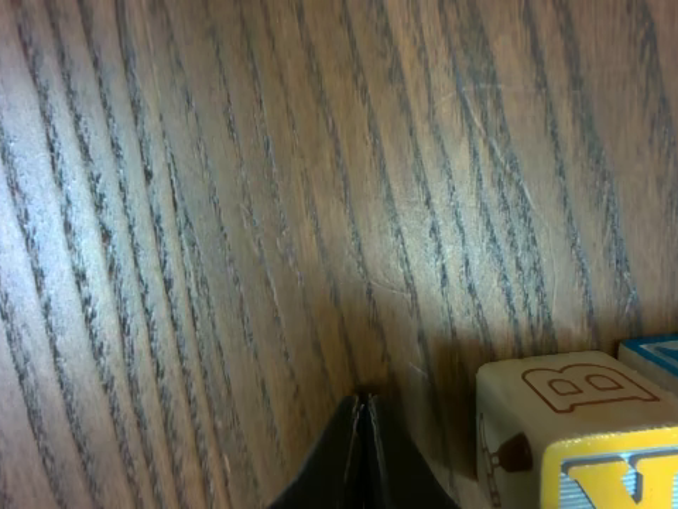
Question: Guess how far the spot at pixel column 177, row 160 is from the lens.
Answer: 8.8 centimeters

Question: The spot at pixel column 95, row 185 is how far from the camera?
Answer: 8.9 centimeters

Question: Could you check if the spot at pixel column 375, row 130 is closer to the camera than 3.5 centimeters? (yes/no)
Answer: No

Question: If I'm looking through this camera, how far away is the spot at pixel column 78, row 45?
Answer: 8.4 centimeters

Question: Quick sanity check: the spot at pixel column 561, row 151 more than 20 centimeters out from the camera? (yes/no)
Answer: No

